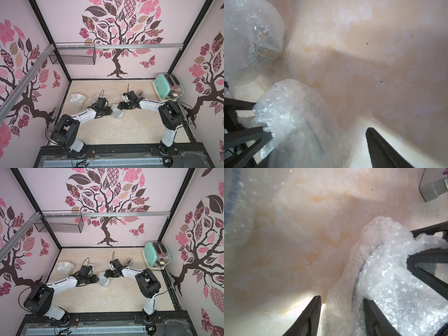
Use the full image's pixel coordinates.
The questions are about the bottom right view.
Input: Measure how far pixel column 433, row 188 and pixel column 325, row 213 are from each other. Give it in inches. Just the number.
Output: 10.6
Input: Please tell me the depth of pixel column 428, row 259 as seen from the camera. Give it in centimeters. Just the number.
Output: 8.8
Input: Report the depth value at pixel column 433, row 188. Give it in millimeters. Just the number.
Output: 203
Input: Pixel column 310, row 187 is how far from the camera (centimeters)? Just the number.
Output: 11.6
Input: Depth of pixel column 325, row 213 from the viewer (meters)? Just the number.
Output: 0.125
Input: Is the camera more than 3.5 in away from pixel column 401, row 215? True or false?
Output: True
